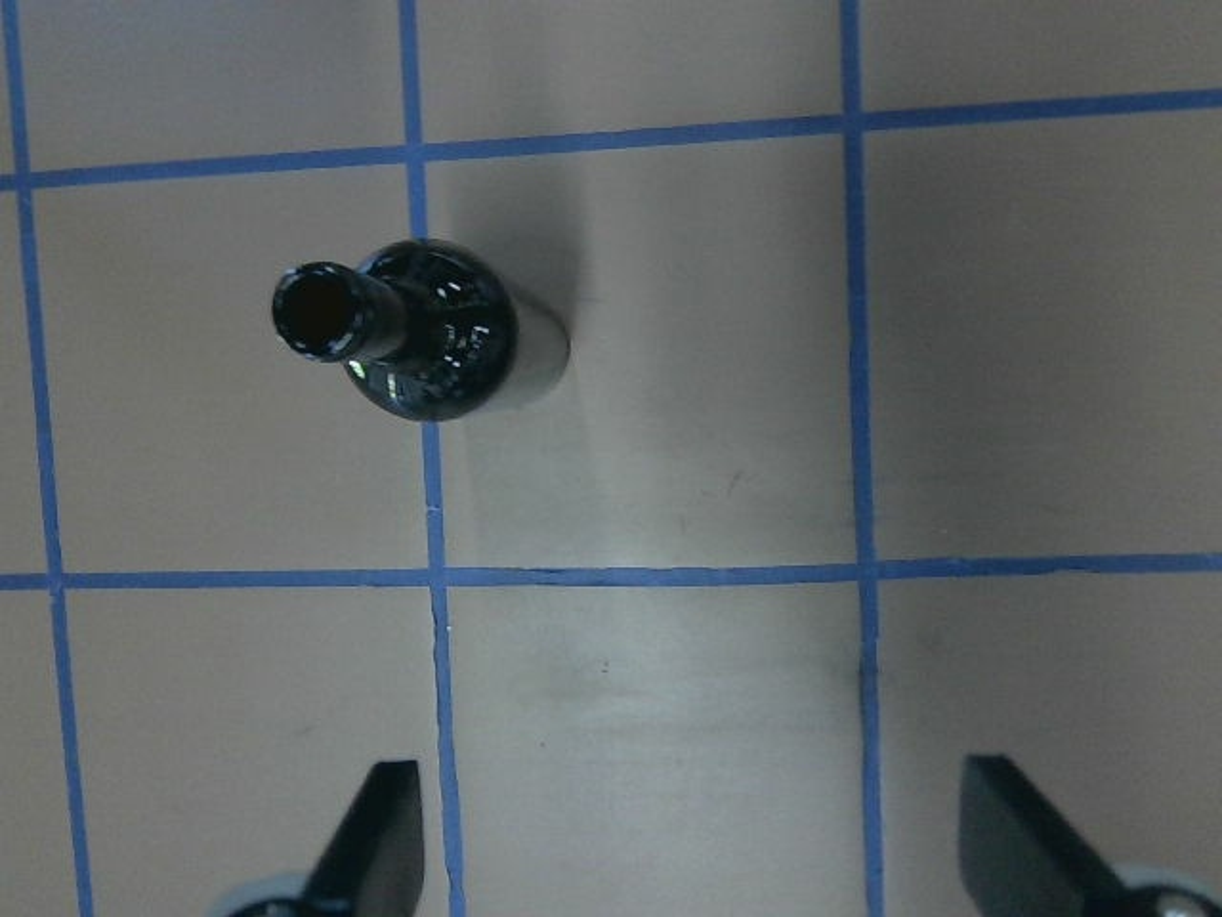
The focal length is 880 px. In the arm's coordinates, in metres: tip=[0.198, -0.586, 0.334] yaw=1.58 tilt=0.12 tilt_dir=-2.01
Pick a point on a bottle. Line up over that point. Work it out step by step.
Bottle: at (426, 329)
Going straight down, the gripper lands at: (702, 531)
Gap right in the image ~ -0.090 m
Gap up in the image ~ 0.096 m
Image right, in the arm's axes = (cos(yaw), sin(yaw)) = (cos(1.58), sin(1.58)) = (-0.009, 1.000)
Image up, in the arm's axes = (-sin(yaw), cos(yaw)) = (-1.000, -0.009)
Move = gap right * image right + gap up * image up = -0.090 * (-0.009, 1.000) + 0.096 * (-1.000, -0.009) = (-0.095, -0.091) m
Target = tip + move = (0.198, -0.586) + (-0.095, -0.091) = (0.103, -0.677) m
Distance to move = sqrt((-0.095)**2 + (-0.091)**2) = 0.132 m
Lined up before the move (within 0.02 m)? 0.132 >= 0.02, so no
